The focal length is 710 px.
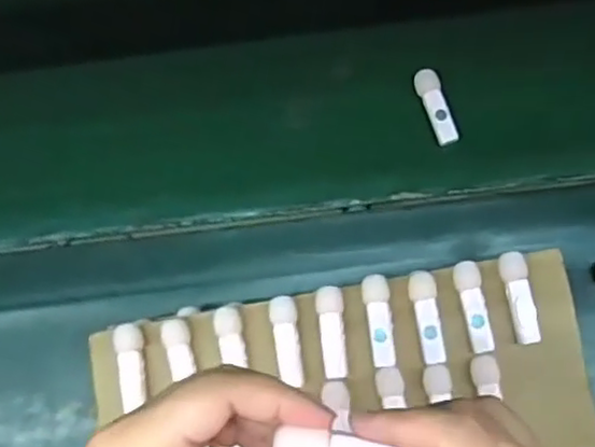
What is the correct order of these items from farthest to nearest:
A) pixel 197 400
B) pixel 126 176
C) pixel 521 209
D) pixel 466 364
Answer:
pixel 126 176 → pixel 521 209 → pixel 466 364 → pixel 197 400

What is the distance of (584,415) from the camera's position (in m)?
0.478

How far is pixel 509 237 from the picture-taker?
21.85 inches

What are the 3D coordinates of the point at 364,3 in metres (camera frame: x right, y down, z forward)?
(0.063, -0.205, 0.668)

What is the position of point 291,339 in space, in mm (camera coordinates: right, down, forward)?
(-4, 82, 500)

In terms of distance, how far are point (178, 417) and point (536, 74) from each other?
45.5 cm

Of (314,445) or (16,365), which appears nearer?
(314,445)

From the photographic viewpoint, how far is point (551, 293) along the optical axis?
1.623 feet

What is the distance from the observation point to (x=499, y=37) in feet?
1.918

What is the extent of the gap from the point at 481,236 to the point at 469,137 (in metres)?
0.085

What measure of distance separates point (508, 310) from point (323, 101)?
240mm

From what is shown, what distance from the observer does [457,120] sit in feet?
1.902

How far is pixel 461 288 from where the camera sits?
490 mm

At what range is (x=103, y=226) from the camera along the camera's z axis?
61.3 centimetres

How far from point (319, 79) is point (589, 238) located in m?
0.259

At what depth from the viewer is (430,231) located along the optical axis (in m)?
0.569

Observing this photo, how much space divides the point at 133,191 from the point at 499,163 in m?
0.310

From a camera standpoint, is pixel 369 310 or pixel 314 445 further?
pixel 369 310

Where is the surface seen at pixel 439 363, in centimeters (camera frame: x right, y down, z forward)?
(10.0, 9.8, 48.6)

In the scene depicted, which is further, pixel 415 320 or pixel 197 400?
pixel 415 320

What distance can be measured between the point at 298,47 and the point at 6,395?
36.8 centimetres

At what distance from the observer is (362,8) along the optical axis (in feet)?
2.198

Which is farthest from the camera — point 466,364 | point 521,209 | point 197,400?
point 521,209
